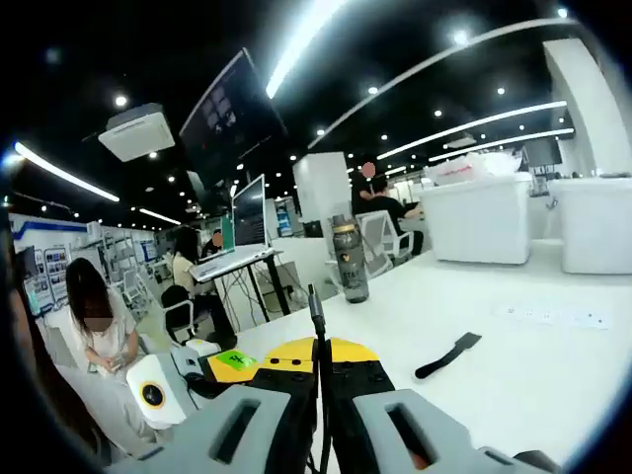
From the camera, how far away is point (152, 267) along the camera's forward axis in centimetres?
446.9

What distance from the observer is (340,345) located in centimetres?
9.6

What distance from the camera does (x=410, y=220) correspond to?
2.599 meters

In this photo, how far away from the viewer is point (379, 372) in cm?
6.7

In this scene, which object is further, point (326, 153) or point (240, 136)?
point (326, 153)

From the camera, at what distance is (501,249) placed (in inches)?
18.26

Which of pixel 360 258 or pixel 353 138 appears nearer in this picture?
pixel 360 258

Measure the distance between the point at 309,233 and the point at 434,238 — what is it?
4492mm

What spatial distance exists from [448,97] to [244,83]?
156.56 inches

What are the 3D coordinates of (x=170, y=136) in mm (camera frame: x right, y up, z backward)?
(-1941, 1251, -1825)

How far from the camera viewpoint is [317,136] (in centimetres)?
414.9

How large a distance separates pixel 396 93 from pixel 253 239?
356.7 cm

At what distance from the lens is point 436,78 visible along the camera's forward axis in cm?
224.6

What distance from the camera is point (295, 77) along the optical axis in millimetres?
2240

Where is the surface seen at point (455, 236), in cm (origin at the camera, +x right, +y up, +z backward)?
(42.9, 0.3, -60.3)

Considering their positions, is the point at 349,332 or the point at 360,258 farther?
the point at 360,258

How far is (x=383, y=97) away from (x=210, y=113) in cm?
339.5

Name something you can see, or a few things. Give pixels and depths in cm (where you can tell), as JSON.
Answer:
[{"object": "black Velcro strap", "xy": [446, 355], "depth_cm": 25.1}, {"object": "white table", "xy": [513, 365]}, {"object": "dark bottle", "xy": [350, 260], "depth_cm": 53.4}]
